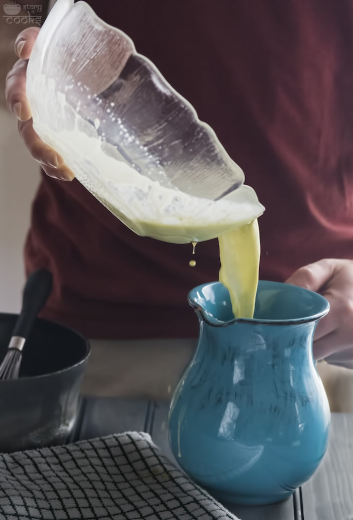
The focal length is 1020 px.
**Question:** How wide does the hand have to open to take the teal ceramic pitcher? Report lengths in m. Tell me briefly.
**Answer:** A grasp on the teal ceramic pitcher requires a jaw opening of about 0.112 meters.

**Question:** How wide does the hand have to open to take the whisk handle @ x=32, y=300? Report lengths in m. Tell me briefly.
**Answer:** A grasp on the whisk handle @ x=32, y=300 requires a jaw opening of about 0.021 meters.

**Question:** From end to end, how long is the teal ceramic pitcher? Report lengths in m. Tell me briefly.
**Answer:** The physical length of the teal ceramic pitcher comes to roughly 0.164 meters.

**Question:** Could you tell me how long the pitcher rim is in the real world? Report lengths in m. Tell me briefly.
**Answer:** Lengthwise, the pitcher rim comes in at around 0.100 meters.

